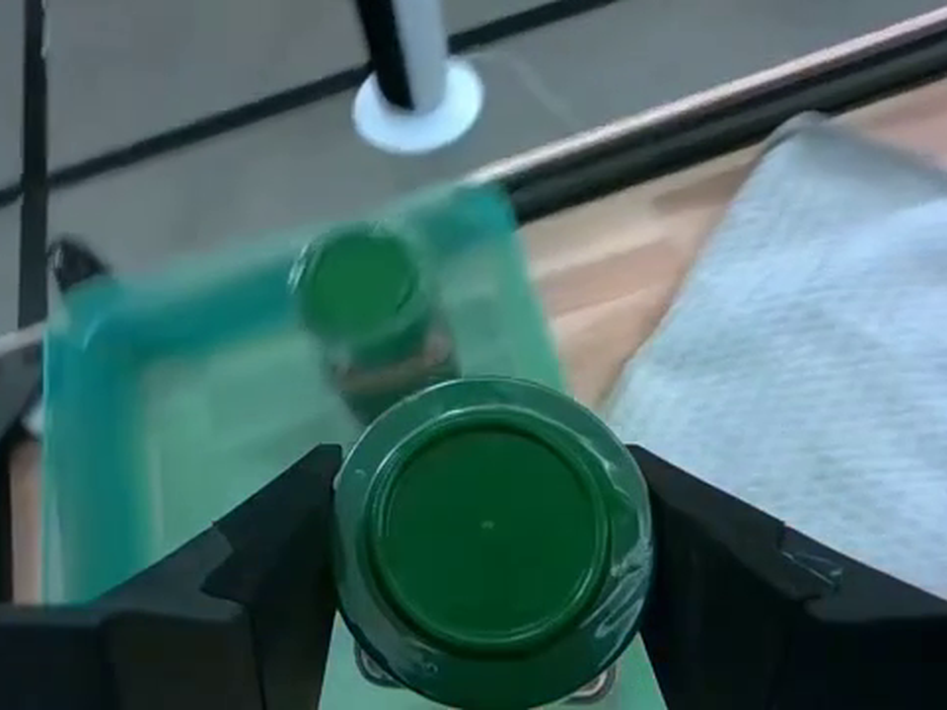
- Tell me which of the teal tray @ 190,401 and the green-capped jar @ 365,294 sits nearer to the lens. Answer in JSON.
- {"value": "green-capped jar"}
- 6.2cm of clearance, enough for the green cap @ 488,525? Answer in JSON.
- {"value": true}
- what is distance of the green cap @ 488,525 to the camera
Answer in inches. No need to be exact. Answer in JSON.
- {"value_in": 3}
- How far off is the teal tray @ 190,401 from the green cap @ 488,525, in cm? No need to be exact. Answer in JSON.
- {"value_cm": 25}
